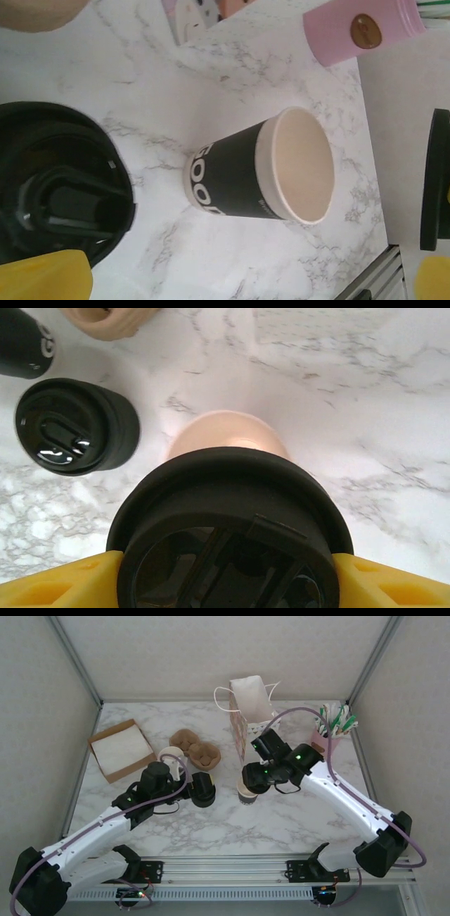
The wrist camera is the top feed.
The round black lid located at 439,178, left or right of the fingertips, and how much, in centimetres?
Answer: Roughly 9.7 centimetres to the right.
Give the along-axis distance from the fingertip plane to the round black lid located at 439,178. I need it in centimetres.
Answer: Around 7.9 centimetres to go.
